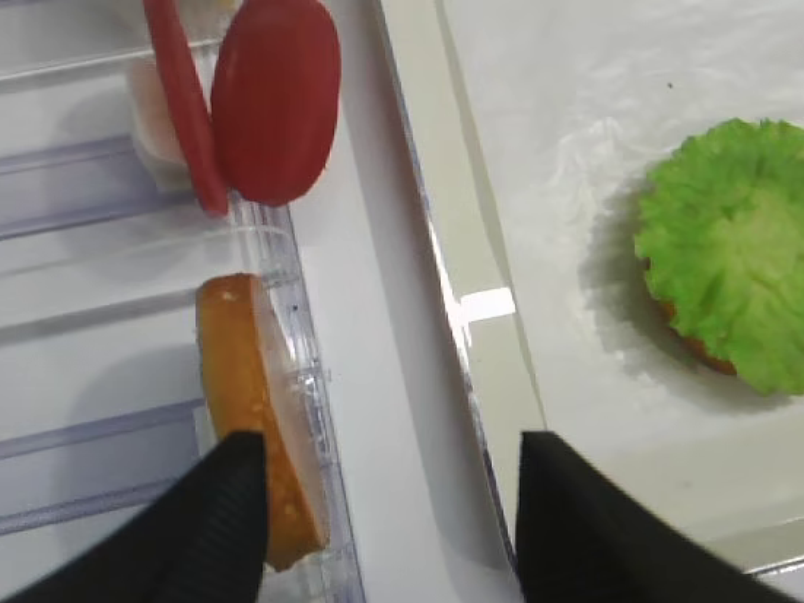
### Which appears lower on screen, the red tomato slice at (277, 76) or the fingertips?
The fingertips are lower in the photo.

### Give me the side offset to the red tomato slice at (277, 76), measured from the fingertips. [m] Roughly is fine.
The off-center distance of the red tomato slice at (277, 76) from the gripper centerline is 0.04 m left.

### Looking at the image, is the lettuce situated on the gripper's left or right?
With the gripper as reference, the lettuce sits to the right.

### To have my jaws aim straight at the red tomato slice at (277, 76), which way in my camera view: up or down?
Per the wrist feed, pointing the jaws at the red tomato slice at (277, 76) needs a move up.

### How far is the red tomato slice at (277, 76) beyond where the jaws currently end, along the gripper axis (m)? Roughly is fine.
To be level with the red tomato slice at (277, 76), the gripper must still advance 0.17 m.

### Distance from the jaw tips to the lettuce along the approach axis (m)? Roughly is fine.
In the pointing direction, the distance still to close between the jaws and the lettuce is 0.19 m.

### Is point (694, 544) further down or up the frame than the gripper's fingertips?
In the frame, point (694, 544) appears further down.

